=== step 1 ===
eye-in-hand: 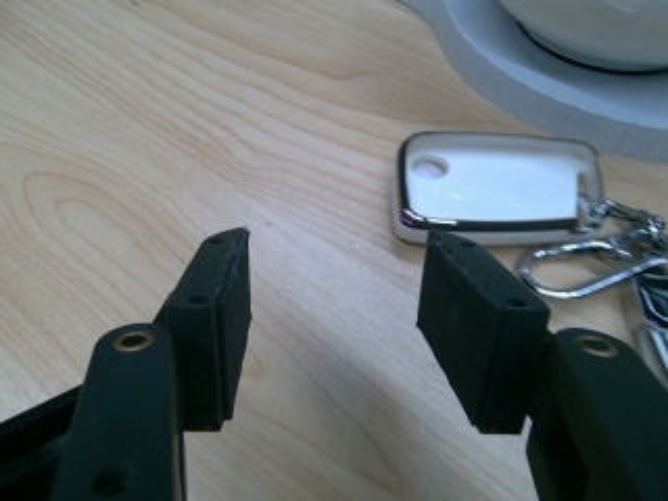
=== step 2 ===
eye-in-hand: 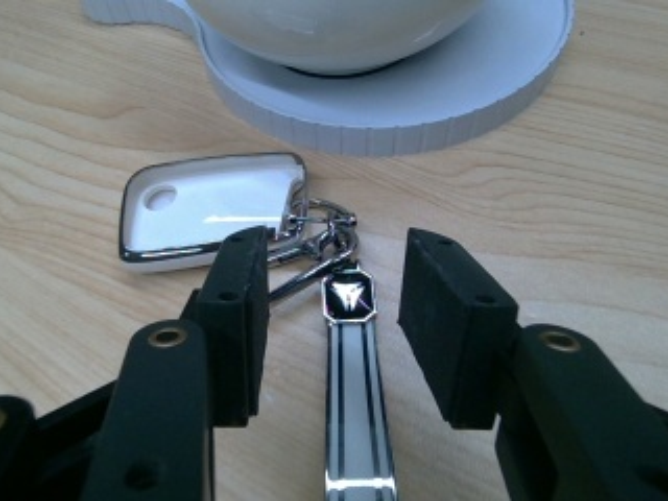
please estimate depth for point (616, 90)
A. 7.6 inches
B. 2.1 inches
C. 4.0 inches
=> A.
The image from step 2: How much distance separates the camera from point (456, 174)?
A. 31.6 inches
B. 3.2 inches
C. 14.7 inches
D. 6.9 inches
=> D.
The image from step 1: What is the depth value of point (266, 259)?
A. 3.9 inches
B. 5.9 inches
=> B.
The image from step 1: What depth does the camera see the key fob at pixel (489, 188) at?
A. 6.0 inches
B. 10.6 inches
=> A.
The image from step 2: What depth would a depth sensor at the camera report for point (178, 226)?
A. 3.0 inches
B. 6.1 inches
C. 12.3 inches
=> B.
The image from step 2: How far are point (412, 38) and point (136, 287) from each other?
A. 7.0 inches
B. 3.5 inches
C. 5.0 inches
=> C.
